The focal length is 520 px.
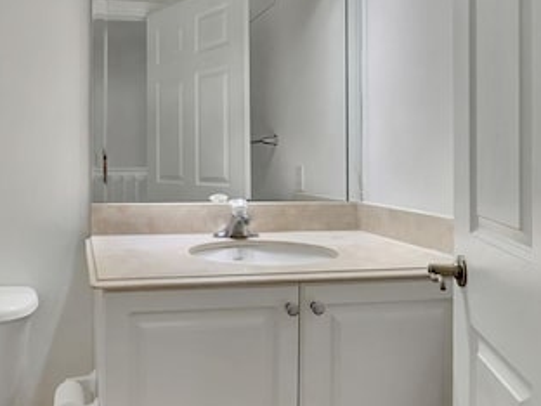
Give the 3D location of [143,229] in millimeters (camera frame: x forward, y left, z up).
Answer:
(1643, 419, -87)

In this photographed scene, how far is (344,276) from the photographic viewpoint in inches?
47.4

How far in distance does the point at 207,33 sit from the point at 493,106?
113 cm

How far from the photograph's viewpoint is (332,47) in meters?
1.88

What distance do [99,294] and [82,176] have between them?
0.62m

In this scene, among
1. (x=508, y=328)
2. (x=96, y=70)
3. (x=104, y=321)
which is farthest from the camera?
(x=96, y=70)

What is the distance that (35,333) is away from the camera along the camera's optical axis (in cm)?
156

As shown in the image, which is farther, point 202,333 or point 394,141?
point 394,141

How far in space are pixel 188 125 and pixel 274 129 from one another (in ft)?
1.00

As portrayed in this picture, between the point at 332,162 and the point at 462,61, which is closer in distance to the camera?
the point at 462,61

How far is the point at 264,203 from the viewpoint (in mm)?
1806

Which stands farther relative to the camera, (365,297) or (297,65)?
(297,65)

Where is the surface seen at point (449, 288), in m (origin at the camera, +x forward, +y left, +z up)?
(1.32, -0.40, -0.19)

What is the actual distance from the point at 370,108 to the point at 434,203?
466mm

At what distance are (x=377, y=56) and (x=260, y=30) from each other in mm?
392

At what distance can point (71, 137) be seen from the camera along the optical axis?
157 cm

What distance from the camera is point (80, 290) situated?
1614mm

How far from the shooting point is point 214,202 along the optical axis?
1688mm

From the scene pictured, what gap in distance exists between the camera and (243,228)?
1.63 m

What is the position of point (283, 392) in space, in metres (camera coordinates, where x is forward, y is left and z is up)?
(1.19, -0.02, -0.41)

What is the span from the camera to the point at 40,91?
1.51 metres

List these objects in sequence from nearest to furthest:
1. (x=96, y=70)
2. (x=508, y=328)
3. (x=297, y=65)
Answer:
(x=508, y=328) < (x=96, y=70) < (x=297, y=65)

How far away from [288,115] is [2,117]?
959 mm
